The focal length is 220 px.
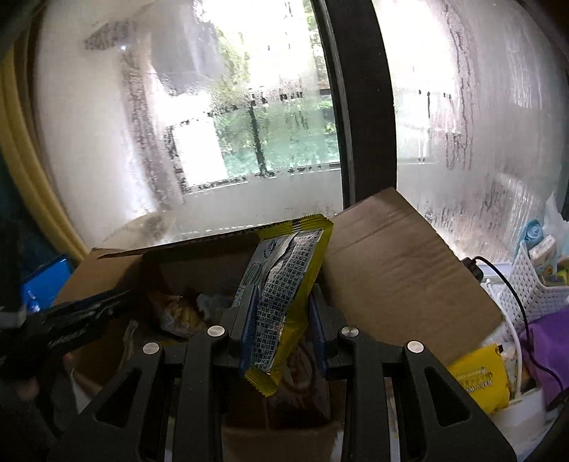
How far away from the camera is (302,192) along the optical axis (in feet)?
1.155

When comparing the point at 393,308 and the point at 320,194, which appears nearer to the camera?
the point at 393,308

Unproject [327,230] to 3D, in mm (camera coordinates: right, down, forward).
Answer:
(28, -1, 128)

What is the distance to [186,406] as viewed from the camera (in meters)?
0.040

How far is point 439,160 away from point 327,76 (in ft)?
0.687

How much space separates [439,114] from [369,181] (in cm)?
15.8

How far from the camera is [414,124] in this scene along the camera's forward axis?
0.236 m

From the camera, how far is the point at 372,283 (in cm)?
16.4

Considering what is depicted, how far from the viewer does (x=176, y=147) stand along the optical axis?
1.030ft

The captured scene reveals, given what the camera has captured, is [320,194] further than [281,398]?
Yes

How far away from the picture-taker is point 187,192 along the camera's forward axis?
0.359m

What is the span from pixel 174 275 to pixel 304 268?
257mm

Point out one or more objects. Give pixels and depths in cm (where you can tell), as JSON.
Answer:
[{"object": "yellow-edged snack packet", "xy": [281, 295], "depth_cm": 11.5}, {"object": "white cable", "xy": [515, 334]}]

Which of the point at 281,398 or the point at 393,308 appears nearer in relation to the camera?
the point at 393,308

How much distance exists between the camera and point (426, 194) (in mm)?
290

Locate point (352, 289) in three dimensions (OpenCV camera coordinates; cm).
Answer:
(6.0, 4.8, 17.1)

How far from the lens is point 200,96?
0.877ft

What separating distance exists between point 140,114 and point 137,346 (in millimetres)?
357
